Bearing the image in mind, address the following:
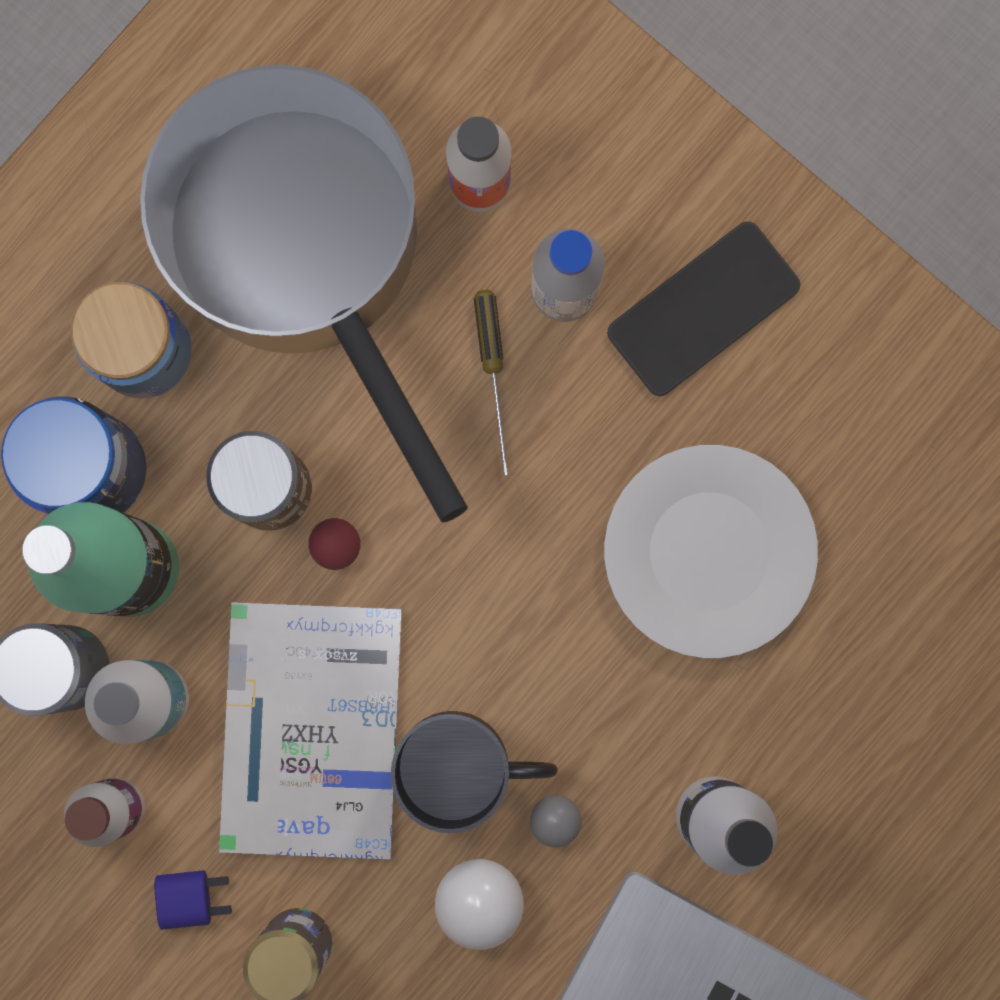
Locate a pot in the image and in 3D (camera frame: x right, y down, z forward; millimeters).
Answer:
(293, 228), at (-161, -212, 1645)

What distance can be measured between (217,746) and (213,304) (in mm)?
343

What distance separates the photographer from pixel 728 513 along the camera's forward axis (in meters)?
1.63

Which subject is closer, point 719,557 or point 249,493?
point 249,493

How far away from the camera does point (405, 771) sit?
63.59 inches

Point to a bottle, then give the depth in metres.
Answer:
[136, 700], 1.478 metres

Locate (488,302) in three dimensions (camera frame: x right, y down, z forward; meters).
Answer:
(-0.009, -0.153, 1.628)

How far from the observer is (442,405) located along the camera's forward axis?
1.64 meters

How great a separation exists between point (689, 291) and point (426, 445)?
0.27 m

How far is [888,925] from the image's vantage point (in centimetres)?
161.1

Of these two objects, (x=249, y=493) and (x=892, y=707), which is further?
(x=892, y=707)

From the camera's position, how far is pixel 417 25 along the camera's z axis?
5.446 ft

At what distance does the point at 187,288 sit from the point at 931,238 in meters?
1.23

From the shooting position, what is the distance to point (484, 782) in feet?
5.30

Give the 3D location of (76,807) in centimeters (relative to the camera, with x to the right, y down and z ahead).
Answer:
(-30.2, 21.9, 150.2)

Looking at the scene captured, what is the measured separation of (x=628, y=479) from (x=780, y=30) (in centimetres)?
114.7

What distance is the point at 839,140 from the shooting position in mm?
2593

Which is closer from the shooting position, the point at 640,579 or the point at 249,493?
the point at 249,493

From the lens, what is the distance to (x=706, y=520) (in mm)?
1628
